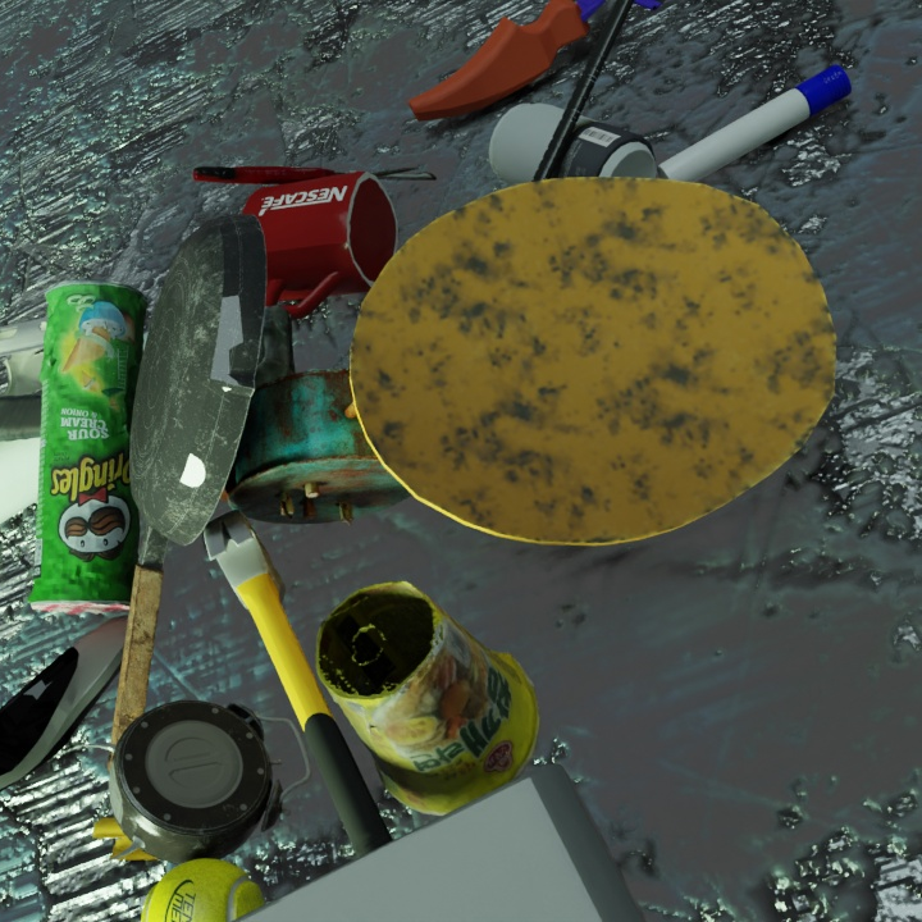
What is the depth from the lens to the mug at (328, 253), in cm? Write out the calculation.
Edge pixels: (265, 256), (396, 223)
True size parallel to the image plane ≈ 10.3 cm
Size in the image = √((396 − 265)² + (256 − 223)²) = 135 px
Focal length ≈ 1180 px
Depth = focal length × true size ÷ size in the image = 1180 × 10.3 ÷ 135 = 90.0 cm
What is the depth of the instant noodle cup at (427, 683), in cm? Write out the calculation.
Edge pixels: (368, 587), (492, 791)
True size parallel to the image plane ≈ 12.6 cm
Size in the image = √((492 − 368)² + (791 − 587)²) = 239 px
Depth = focal length × true size ÷ size in the image = 1180 × 12.6 ÷ 239 = 62.2 cm
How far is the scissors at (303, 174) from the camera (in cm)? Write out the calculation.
Edge pixels: (191, 176), (436, 176)
True size parallel to the image plane ≈ 20.0 cm
Size in the image = 436 − 191 = 245 px
Depth = focal length × true size ÷ size in the image = 1180 × 20.0 ÷ 245 = 96.3 cm
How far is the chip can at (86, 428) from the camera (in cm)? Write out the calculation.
Edge pixels: (96, 282), (81, 614)
True size parallel to the image plane ≈ 22.5 cm
Size in the image = √((96 − 81)² + (614 − 282)²) = 332 px
Depth = focal length × true size ÷ size in the image = 1180 × 22.5 ÷ 332 = 80.0 cm
